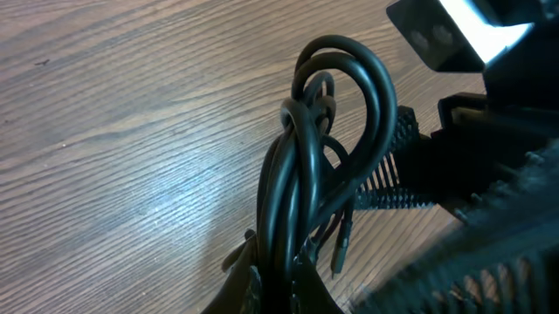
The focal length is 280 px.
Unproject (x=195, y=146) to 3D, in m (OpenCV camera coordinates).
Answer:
(-0.077, -0.010, 0.257)

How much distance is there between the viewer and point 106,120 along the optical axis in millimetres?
239

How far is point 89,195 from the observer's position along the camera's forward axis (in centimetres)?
21.7

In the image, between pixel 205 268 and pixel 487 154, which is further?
pixel 205 268

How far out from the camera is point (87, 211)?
213 mm

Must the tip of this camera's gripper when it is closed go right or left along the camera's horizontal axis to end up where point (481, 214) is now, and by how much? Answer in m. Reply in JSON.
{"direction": "right", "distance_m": 0.058}

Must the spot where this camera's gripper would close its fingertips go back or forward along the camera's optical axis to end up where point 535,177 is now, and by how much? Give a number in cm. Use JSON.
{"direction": "back", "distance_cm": 2.0}

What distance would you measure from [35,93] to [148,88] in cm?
8.4

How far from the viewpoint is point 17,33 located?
0.785 ft

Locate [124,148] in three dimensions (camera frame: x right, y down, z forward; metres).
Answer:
(-0.130, -0.008, 0.237)

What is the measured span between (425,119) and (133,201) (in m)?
0.350

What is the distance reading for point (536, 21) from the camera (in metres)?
0.093

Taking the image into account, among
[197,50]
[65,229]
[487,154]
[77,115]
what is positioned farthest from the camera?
[197,50]

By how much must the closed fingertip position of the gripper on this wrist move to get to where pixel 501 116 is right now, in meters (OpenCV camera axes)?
(0.092, -0.051, 0.020)

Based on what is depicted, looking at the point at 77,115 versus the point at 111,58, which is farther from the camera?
the point at 111,58

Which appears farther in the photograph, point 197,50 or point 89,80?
point 197,50

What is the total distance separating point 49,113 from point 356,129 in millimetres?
292

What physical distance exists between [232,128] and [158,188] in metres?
0.087

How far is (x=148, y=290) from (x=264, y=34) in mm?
281

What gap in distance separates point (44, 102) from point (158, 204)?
124mm

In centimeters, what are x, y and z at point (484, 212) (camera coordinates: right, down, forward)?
(5.8, 1.6, 8.0)

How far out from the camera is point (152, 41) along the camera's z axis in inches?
10.93

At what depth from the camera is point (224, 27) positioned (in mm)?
312

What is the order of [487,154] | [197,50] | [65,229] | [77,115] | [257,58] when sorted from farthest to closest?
[257,58] > [197,50] > [77,115] > [65,229] > [487,154]

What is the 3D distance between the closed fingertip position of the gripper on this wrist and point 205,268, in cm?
15.5

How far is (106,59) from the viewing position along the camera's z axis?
0.841 feet

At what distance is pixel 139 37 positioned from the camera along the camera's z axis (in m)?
0.274
